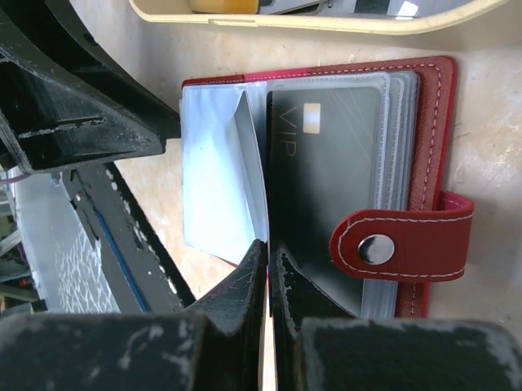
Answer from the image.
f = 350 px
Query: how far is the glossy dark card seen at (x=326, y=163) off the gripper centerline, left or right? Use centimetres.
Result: Right by 2.1 centimetres
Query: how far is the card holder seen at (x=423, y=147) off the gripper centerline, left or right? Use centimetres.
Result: Right by 4.9 centimetres
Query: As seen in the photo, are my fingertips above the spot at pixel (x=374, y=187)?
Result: No
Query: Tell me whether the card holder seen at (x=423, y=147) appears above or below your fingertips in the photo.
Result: Above
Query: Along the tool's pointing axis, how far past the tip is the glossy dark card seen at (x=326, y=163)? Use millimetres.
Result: 13 millimetres
